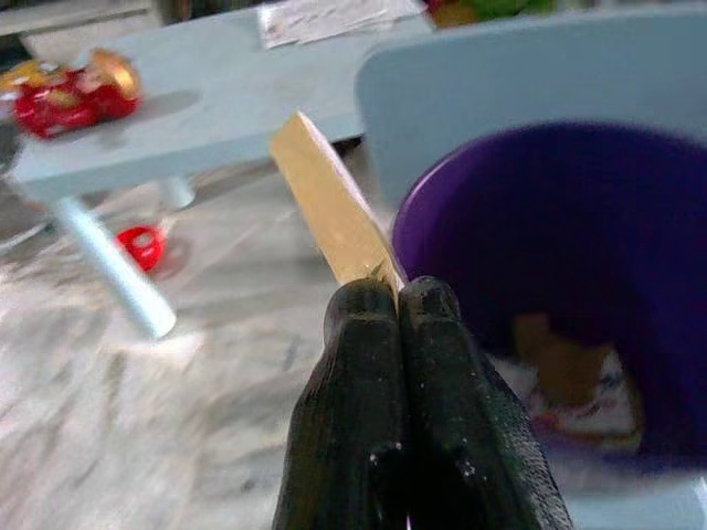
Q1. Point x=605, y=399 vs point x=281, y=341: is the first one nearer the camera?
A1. yep

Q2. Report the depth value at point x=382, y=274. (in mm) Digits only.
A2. 112

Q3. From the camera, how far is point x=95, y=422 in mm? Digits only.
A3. 891

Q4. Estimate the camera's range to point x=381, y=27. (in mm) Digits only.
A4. 812

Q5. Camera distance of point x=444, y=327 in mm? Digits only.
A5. 71

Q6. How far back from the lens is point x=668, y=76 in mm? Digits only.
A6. 406

